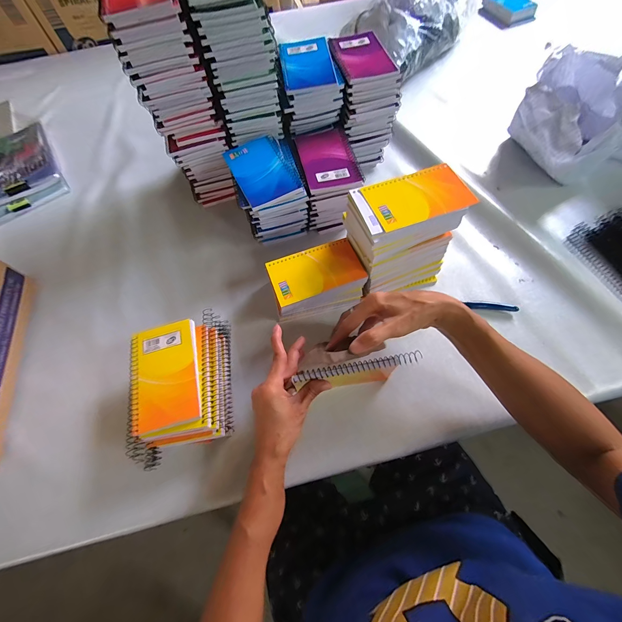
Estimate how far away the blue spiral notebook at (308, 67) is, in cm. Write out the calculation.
Edge pixels: (281, 69), (332, 60)
Actual size ≈ 8.3 cm
Size in pixels = sqrt((332 - 281)^2 + (69 - 60)^2) = 52 px
Focal length ≈ 300 px
Depth = focal length * actual size / size in pixels = 300 * 8.3 / 52 = 47.9 cm
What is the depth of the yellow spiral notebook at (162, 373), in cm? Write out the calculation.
Edge pixels: (160, 326), (168, 429)
Actual size ≈ 13.1 cm
Size in pixels = sqrt((168 - 160)^2 + (429 - 326)^2) = 103 px
Depth = focal length * actual size / size in pixels = 300 * 13.1 / 103 = 38.2 cm
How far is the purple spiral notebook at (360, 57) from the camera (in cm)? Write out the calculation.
Edge pixels: (329, 39), (400, 77)
Actual size ≈ 13.1 cm
Size in pixels = sqrt((400 - 329)^2 + (77 - 39)^2) = 81 px
Depth = focal length * actual size / size in pixels = 300 * 13.1 / 81 = 48.5 cm
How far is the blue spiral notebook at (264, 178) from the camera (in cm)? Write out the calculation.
Edge pixels: (251, 140), (279, 202)
Actual size ≈ 10.4 cm
Size in pixels = sqrt((279 - 251)^2 + (202 - 140)^2) = 68 px
Depth = focal length * actual size / size in pixels = 300 * 10.4 / 68 = 45.9 cm
